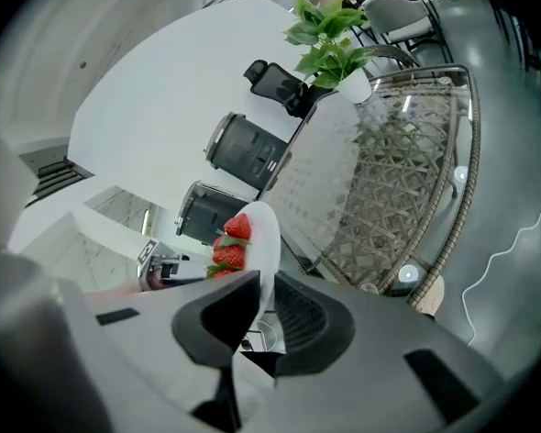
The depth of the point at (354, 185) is 28 centimetres.
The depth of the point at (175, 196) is 181 centimetres.
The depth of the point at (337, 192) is 32 centimetres.
